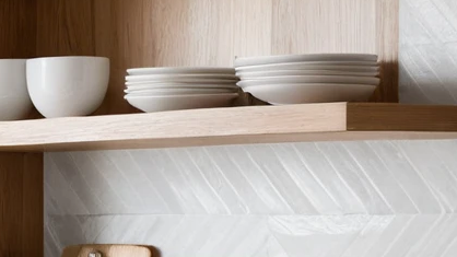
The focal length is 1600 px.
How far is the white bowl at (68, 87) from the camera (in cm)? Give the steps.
Endpoints: (26, 82), (109, 82)
Physical span ≈ 18.1 cm
Apparent span = 109 − 26 = 83 px
Distance = focal length × physical span ÷ apparent span = 1600 × 18.1 ÷ 83 = 348.9 cm
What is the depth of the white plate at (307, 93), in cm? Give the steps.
Endpoints: (245, 92), (374, 92)
Physical span ≈ 24.2 cm
Apparent span = 374 − 245 = 129 px
Distance = focal length × physical span ÷ apparent span = 1600 × 24.2 ÷ 129 = 300.2 cm
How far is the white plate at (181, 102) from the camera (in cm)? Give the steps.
Endpoints: (124, 97), (239, 97)
Physical span ≈ 23.3 cm
Apparent span = 239 − 124 = 115 px
Distance = focal length × physical span ÷ apparent span = 1600 × 23.3 ÷ 115 = 324.2 cm
